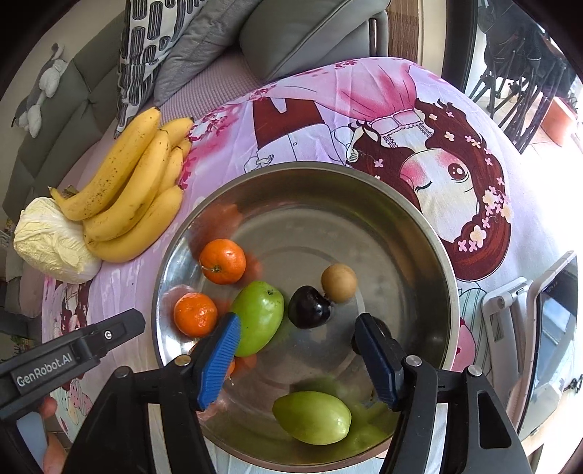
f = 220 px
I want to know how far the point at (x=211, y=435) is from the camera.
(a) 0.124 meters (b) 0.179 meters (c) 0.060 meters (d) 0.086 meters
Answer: a
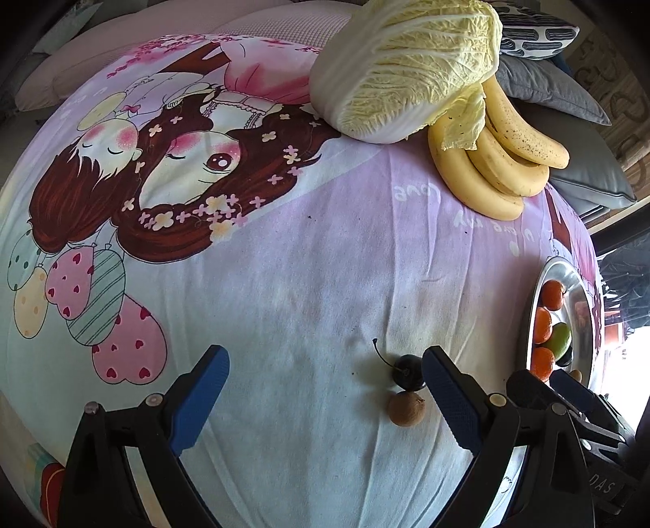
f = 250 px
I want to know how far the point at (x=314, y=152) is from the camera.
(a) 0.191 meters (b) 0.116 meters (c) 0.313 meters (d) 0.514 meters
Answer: a
